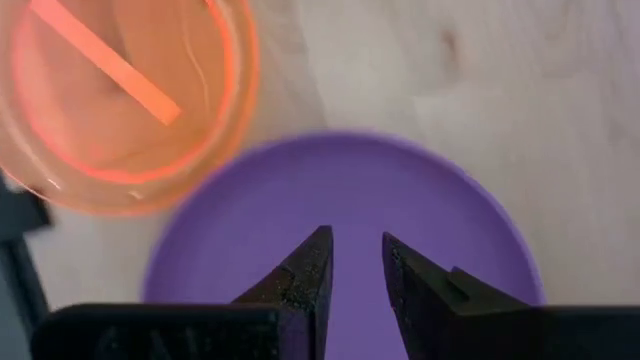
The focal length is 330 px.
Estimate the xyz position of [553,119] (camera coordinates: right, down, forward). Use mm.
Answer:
(124, -33, 172)

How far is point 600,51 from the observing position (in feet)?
0.55

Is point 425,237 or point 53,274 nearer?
point 425,237

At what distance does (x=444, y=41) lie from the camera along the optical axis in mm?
170

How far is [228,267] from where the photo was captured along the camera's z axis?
17.8 centimetres

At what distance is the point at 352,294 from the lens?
0.18 metres

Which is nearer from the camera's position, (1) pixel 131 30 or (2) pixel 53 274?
(1) pixel 131 30

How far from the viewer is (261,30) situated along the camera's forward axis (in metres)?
0.17

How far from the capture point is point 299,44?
0.17 metres

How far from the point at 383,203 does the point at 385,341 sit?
0.08 meters

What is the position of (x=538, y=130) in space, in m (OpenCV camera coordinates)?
(0.117, -0.028, 0.173)

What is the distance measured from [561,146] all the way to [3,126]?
30.7 centimetres

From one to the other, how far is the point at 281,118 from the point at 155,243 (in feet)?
0.33

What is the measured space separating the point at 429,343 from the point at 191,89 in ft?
0.54

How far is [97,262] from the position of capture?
0.19 metres

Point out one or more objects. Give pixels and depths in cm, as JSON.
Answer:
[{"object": "purple plate", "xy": [401, 209], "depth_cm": 17.0}]

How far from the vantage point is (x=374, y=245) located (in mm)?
175
